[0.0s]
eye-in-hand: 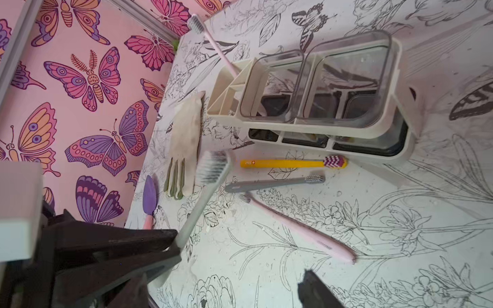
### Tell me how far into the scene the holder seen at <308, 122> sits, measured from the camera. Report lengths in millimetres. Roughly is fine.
241

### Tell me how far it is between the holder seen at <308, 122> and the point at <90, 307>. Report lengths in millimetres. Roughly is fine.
225

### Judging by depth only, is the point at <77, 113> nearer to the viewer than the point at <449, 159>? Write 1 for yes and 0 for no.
0

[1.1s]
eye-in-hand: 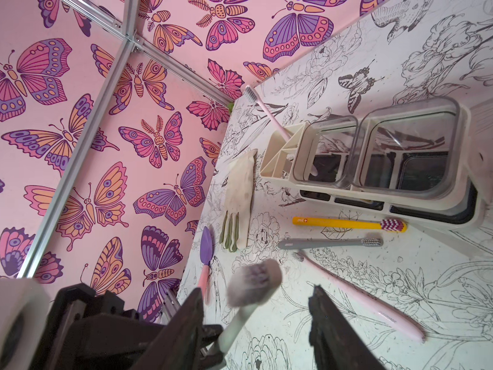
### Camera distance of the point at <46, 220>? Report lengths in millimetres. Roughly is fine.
578

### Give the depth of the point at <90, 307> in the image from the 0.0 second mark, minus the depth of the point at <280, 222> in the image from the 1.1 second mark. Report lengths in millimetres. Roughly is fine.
-285

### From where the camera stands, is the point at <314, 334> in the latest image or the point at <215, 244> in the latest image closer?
point at <314, 334> in the latest image

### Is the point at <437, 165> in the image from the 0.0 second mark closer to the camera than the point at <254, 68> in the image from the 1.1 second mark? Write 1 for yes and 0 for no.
1

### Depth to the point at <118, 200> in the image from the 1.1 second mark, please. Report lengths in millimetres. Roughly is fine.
691

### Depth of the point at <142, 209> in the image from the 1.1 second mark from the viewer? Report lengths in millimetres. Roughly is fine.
728

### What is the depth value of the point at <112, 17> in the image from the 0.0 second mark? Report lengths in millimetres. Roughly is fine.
707

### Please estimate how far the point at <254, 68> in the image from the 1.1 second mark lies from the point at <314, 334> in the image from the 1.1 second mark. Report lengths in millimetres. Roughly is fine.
725

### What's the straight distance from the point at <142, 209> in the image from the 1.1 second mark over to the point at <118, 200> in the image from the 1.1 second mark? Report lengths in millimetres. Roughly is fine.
77

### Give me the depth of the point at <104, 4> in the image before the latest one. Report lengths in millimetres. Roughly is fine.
689

